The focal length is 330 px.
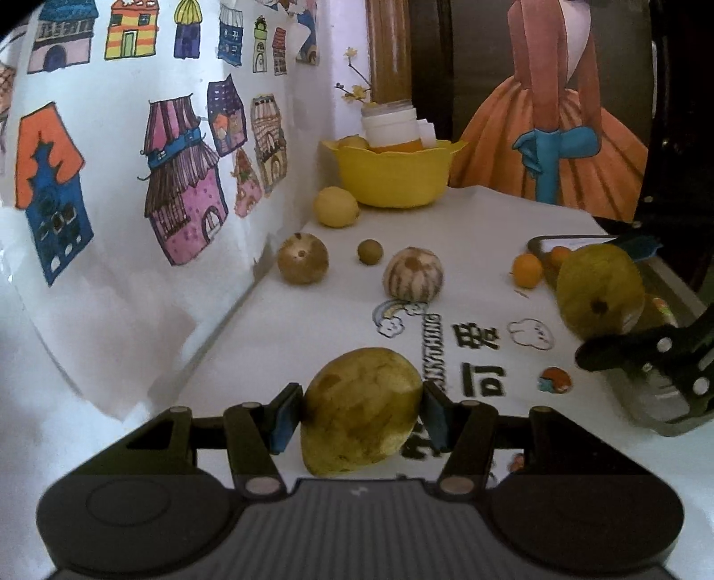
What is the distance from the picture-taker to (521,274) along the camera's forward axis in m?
0.30

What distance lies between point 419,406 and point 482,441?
2.40 inches

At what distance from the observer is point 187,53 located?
0.15m

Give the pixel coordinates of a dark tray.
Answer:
(576, 241)

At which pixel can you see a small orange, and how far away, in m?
(528, 270), 0.293 m

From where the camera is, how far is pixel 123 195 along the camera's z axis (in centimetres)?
14.0

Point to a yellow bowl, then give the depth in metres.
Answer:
[393,179], 0.427 metres

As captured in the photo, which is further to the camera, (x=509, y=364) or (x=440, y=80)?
(x=440, y=80)

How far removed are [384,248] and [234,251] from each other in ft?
0.60

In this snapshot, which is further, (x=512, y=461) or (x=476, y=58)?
(x=476, y=58)

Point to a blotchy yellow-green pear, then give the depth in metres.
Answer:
[362, 402], 0.126 metres

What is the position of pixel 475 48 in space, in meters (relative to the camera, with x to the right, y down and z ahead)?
(0.275, -0.622, 0.571)

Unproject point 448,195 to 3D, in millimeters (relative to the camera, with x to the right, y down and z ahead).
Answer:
(156, -201, 546)

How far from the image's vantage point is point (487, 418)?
91mm

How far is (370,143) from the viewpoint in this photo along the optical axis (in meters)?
0.45

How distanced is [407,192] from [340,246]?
0.14 meters

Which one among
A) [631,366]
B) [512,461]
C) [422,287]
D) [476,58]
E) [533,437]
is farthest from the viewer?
[476,58]

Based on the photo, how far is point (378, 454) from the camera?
12.9 cm

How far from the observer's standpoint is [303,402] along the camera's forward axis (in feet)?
0.46

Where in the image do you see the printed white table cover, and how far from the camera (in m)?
(473,232), 0.416 m

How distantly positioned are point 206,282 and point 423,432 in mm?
179

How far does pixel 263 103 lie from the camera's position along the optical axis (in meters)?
0.27

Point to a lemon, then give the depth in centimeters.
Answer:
[336,206], 41.1 centimeters
